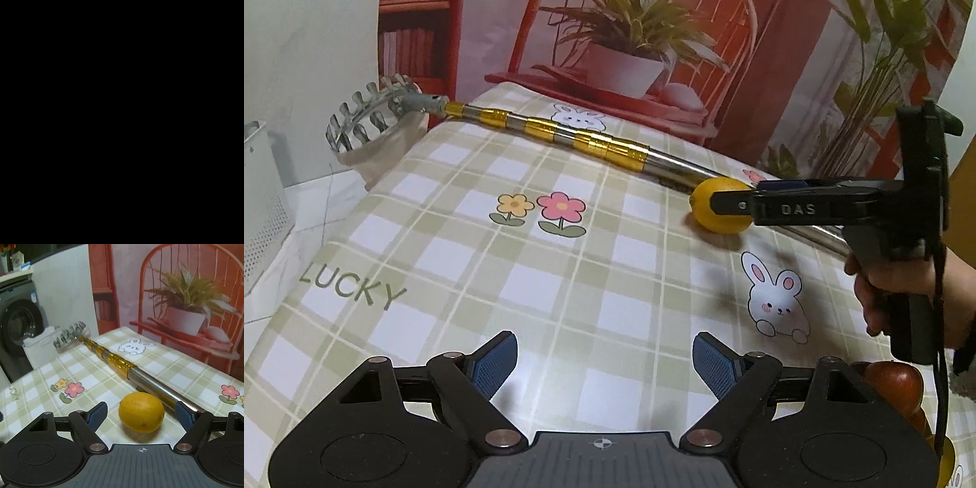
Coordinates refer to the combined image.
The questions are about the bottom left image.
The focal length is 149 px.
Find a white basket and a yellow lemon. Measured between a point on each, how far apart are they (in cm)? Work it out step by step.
White basket: at (39, 347), depth ≈ 88.2 cm
Yellow lemon: at (141, 412), depth ≈ 17.0 cm
Offset across the image ≈ 77.0 cm
Depth offset = 88.2 - 17.0 = 71.2 cm
Straight-line distance = √(offset across the image² + depth offset²) = √(77.0² + 71.2²) = 104.9 cm
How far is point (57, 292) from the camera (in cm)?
104.0
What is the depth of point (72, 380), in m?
0.289
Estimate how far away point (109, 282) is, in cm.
58.7
